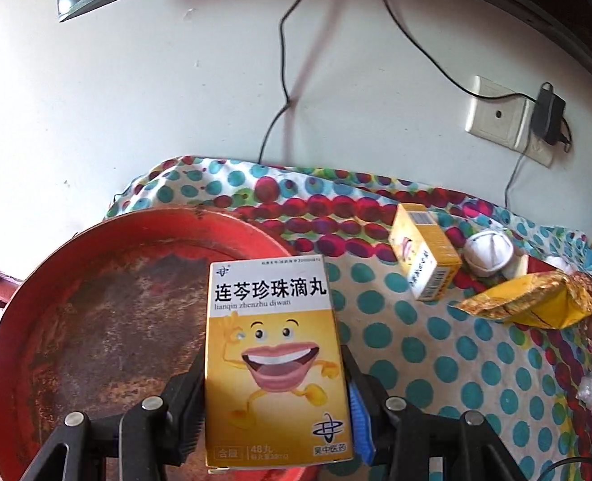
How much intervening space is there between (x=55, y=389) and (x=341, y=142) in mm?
431

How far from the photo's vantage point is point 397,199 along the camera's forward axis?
36.6cm

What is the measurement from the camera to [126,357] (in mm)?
180

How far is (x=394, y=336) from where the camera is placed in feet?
0.69

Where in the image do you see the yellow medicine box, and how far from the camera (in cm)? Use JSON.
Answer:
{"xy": [274, 362], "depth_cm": 9.0}

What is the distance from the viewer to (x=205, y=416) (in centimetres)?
7.7

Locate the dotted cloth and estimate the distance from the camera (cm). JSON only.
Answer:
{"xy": [436, 371], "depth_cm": 18.4}

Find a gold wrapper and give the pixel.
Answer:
[535, 303]

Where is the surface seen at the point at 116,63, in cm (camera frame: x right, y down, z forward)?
(-26.3, -29.0, 29.5)

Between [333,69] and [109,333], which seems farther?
[333,69]

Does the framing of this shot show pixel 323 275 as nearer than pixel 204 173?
Yes

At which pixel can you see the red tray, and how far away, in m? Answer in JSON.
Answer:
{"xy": [67, 326], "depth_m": 0.193}

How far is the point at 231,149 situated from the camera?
386mm

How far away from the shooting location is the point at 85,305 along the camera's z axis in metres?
0.21

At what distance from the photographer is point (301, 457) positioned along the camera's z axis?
69 millimetres

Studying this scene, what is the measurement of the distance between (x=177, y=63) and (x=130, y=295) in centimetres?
31.4

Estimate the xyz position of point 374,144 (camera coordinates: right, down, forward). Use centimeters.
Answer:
(10.8, -13.2, 35.2)

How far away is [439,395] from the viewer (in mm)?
168

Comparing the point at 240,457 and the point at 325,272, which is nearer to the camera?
the point at 240,457

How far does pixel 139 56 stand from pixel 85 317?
1.188ft

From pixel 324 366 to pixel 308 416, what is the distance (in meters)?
0.02
